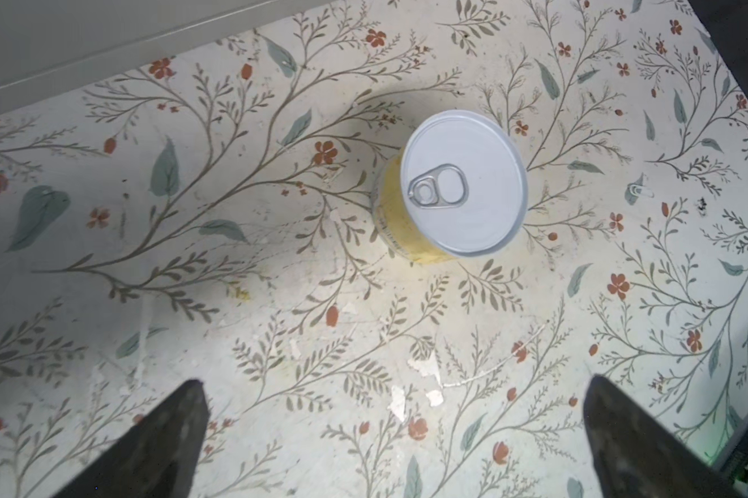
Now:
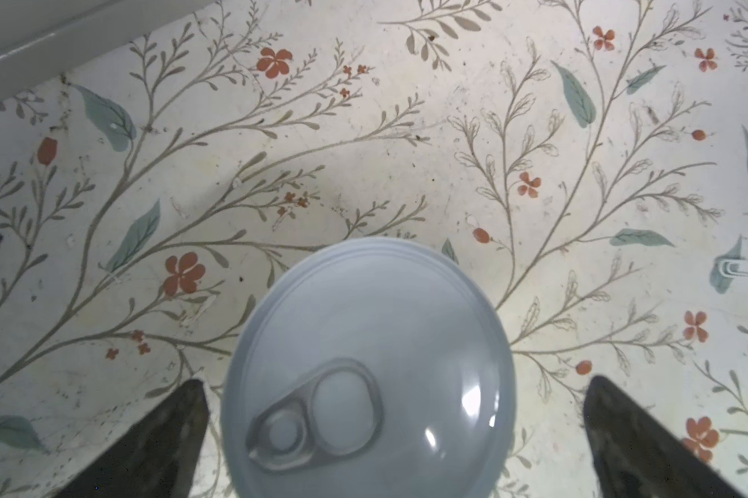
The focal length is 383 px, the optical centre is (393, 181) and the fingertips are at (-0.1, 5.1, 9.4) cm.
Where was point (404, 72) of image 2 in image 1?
[450, 54]
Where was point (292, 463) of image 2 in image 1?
[429, 202]
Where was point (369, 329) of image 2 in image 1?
[460, 150]
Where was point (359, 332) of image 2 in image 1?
[456, 153]
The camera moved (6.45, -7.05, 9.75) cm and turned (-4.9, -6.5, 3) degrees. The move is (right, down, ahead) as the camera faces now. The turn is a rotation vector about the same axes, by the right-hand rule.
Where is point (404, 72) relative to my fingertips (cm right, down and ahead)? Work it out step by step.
In image 1: (450, 54)
Lens distortion: small
Without the rotation = (450, 54) rotated by (4.9, 6.5, -3) degrees = (490, 9)
Disparity in x = 490 - 404 = 86 px
Pixels from centre = 490 - 393 = 97 px
Depth = (focal length * move right - pixels from centre * move ahead) / disparity = (383 * 6.45 - 97 * 9.75) / 86 = (2470.35 - 945.75) / 86 = 1524.6 / 86 = 17.7 cm
Right of the camera ≈ 0.5 cm
Down from the camera ≈ -4.7 cm
From the fingertips = (right, down, depth) - fingertips = (0.5, -4.7, 17.7) - (-0.1, 5.1, 9.4) = (0.6, -9.8, 8.3) cm
If I closed now, would that point be between the fingertips? no
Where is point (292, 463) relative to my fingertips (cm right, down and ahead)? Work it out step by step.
In image 1: (429, 202)
Lens distortion: small
Without the rotation = (429, 202) rotated by (4.9, 6.5, -3) degrees = (474, 166)
Disparity in y = 166 - 463 = -297 px
Pixels from centre = 166 - 181 = -15 px
Depth = (focal length * move down - pixels from centre * move ahead) / disparity = (383 * (-7.05) - (-15) * 9.75) / (-297) = (-2700.15 - (-146.25)) / (-297) = -2553.9 / (-297) = 8.6 cm
Right of the camera ≈ -2.3 cm
Down from the camera ≈ 5.9 cm
From the fingertips = (right, down, depth) - fingertips = (-2.3, 5.9, 8.6) - (-0.1, 5.1, 9.4) = (-2.2, 0.8, -0.8) cm
If I closed now, would that point be between the fingertips? maybe
